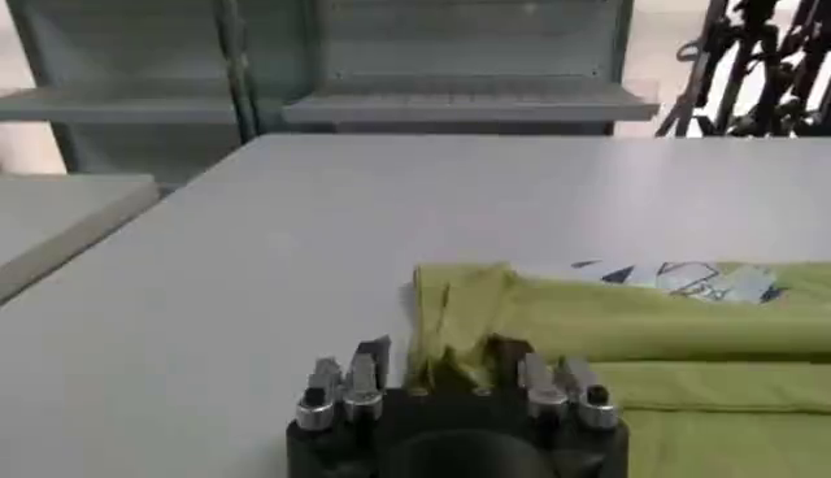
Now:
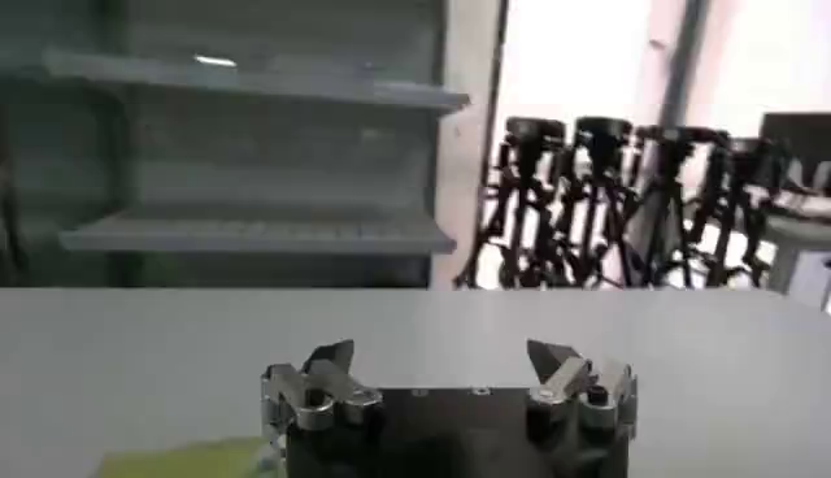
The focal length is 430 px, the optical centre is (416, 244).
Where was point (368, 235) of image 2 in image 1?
[555, 101]
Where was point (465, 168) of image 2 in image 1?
[664, 19]
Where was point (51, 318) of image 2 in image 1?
[327, 152]
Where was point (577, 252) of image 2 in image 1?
[809, 120]
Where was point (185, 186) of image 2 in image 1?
[367, 63]
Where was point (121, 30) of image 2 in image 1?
out of view
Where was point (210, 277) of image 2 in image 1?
hidden
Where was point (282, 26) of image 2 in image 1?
out of view
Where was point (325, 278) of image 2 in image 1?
hidden
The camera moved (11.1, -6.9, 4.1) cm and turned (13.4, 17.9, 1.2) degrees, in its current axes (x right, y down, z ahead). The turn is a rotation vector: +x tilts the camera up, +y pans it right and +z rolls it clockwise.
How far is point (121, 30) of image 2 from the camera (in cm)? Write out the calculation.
Same point in image 1: out of view, so can't triangulate
Estimated depth ≈ 115.6 cm
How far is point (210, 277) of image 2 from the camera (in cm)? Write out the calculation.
Same point in image 1: hidden, so can't triangulate
Estimated depth ≈ 132.3 cm
